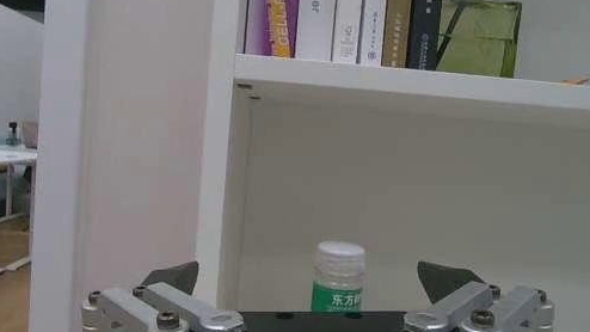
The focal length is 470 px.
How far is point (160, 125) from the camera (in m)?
0.588
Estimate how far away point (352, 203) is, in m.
0.584
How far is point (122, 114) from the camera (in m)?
0.587
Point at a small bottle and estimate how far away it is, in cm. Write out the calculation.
Pixel: (339, 260)
Edges: (315, 275), (362, 280)
Size in pixels = sqrt((362 - 315)^2 + (280 - 275)^2) = 47 px
Actual size ≈ 3.7 cm
Distance from the camera = focal length * actual size / size in pixels = 470 * 3.7 / 47 = 37.0 cm
